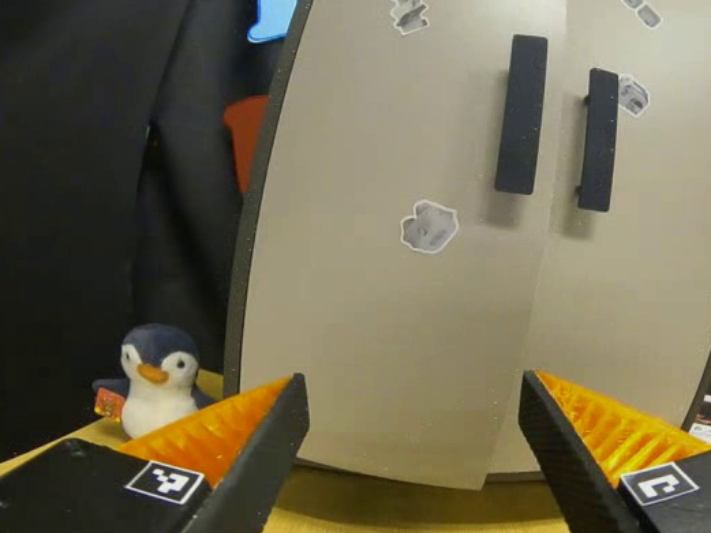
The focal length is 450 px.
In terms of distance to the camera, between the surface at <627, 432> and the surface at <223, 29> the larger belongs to the surface at <223, 29>.
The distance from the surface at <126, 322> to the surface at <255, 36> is 35.2 inches.
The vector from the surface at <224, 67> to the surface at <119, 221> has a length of 20.2 inches.
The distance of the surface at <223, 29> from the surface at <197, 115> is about 10.9 inches.
